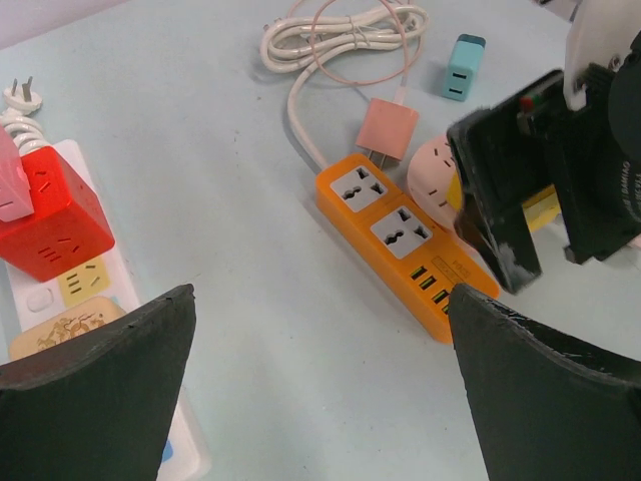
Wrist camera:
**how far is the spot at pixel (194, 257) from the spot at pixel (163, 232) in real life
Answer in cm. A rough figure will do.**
4 cm.

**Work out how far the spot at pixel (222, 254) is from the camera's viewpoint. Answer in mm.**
347 mm.

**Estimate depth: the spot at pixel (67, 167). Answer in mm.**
302 mm.

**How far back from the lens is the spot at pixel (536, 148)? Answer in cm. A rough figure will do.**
20 cm.

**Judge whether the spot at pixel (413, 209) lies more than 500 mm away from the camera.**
No.

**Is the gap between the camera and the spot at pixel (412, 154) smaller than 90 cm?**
Yes.

